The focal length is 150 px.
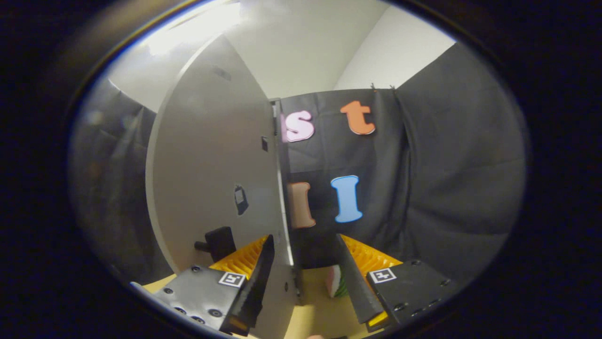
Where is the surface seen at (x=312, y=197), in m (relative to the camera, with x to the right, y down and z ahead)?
(0.049, 0.143, 0.867)

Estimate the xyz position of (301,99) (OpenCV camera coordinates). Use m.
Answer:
(-0.021, -0.593, 0.933)

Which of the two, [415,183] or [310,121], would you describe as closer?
[415,183]

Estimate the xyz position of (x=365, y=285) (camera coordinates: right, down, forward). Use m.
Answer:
(0.034, 0.070, 0.060)

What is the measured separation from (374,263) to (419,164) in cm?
79.0

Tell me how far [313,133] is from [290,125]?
16.4 cm

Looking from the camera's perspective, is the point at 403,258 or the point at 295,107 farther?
the point at 295,107

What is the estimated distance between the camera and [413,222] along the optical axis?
25.07 inches

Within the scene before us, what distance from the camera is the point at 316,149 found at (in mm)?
883

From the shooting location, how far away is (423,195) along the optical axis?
584 mm

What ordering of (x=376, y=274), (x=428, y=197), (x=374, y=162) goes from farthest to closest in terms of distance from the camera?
(x=374, y=162)
(x=428, y=197)
(x=376, y=274)

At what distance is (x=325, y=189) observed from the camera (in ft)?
2.798

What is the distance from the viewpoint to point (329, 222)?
2.709ft

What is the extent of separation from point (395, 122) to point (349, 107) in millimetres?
303

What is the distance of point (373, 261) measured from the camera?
3.37 inches

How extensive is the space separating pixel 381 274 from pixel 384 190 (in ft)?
2.576

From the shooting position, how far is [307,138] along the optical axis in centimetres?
90.0

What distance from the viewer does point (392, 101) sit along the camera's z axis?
771 mm

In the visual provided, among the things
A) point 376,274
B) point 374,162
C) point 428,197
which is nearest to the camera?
point 376,274

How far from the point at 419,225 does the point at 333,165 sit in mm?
613

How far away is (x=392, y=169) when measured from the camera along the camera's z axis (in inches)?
28.77

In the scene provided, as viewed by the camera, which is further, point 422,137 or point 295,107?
point 295,107

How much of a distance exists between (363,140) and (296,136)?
404mm
